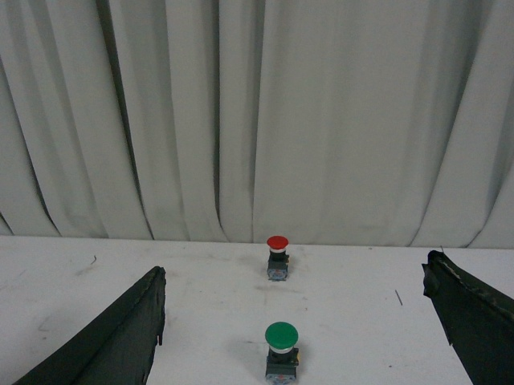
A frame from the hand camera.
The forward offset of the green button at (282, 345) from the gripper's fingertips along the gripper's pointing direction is 14.3 cm.
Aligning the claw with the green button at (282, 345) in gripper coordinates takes 1.8 cm right and 24.4 cm down.
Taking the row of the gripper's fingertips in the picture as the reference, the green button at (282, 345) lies below it.
